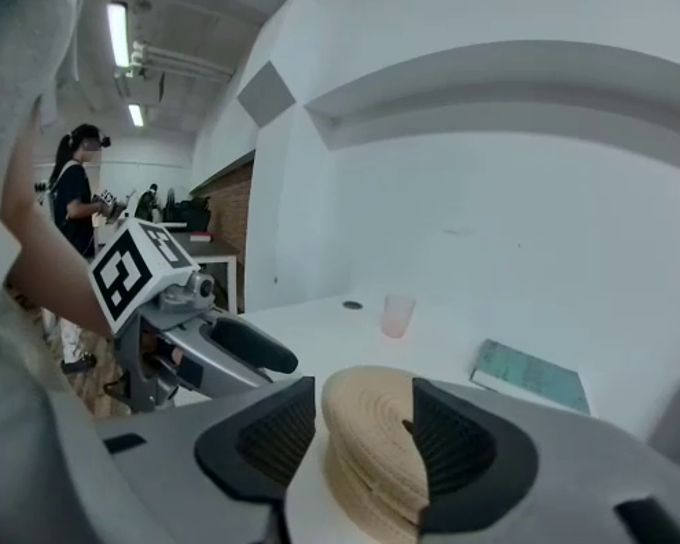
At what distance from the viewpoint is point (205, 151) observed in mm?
2794

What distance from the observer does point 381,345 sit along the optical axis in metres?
0.468

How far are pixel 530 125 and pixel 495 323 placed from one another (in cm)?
52.9

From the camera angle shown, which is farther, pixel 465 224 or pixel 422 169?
pixel 422 169

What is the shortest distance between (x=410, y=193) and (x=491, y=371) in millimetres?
537

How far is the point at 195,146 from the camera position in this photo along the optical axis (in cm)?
409.8

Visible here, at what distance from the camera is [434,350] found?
17.93 inches

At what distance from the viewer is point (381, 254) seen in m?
0.703

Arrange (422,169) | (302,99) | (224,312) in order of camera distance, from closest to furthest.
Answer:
(224,312), (422,169), (302,99)

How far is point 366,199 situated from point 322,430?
70.2 cm

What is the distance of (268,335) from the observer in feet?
0.759

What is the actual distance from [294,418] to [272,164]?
3.281 feet

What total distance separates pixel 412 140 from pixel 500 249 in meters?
0.431

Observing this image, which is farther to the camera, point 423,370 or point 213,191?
point 213,191

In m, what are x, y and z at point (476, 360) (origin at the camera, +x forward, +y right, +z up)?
(0.417, 0.328, -0.217)

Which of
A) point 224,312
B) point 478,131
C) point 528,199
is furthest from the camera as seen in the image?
point 478,131

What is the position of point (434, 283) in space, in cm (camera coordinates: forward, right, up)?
(56.6, 27.7, -3.4)

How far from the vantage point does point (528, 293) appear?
1.255 ft

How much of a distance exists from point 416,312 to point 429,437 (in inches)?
22.53

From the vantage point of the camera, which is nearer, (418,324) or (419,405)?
(419,405)

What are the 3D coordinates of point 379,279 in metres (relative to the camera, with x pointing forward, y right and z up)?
(0.715, 0.139, -0.026)

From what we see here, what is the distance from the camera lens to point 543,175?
1.093ft

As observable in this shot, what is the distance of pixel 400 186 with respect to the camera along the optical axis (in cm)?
62.8
